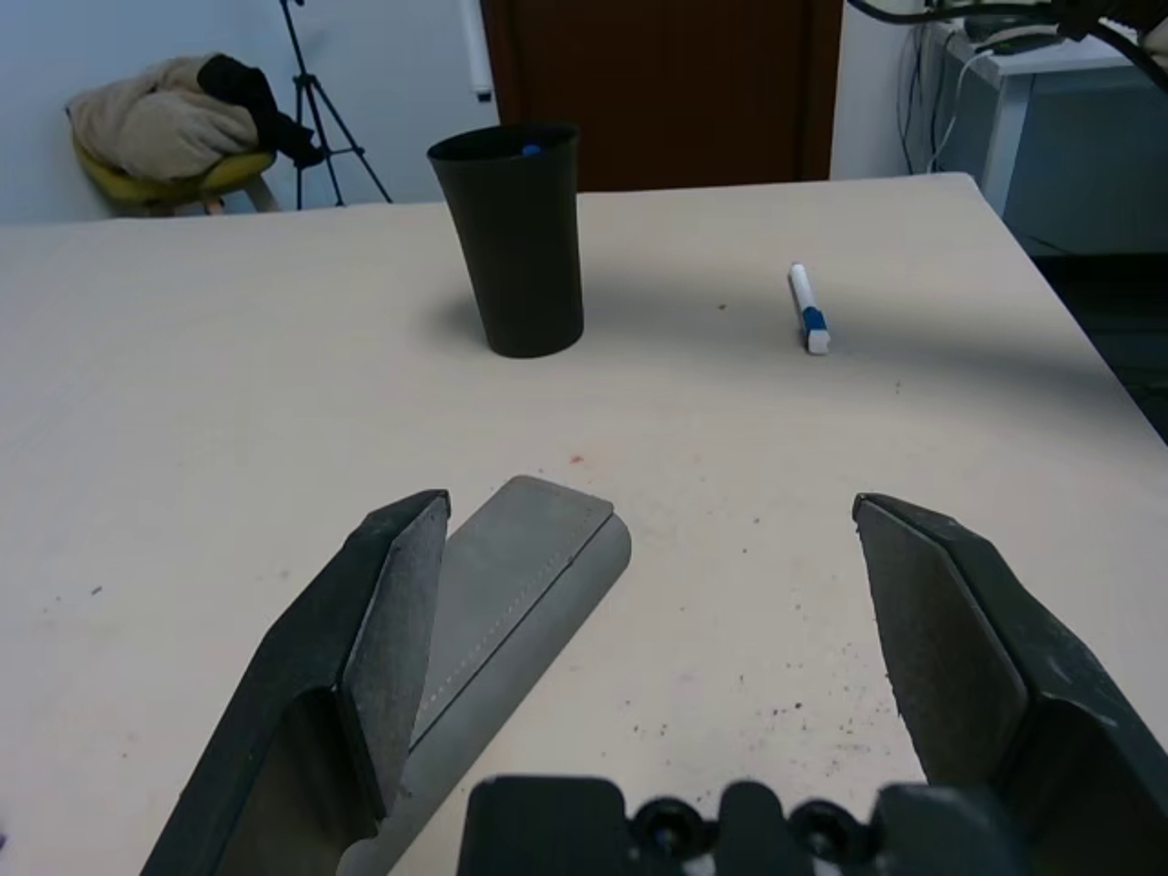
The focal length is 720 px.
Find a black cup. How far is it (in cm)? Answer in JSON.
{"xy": [508, 177], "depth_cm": 34.6}
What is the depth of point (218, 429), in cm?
39.5
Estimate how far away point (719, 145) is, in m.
1.730
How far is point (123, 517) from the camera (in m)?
0.339
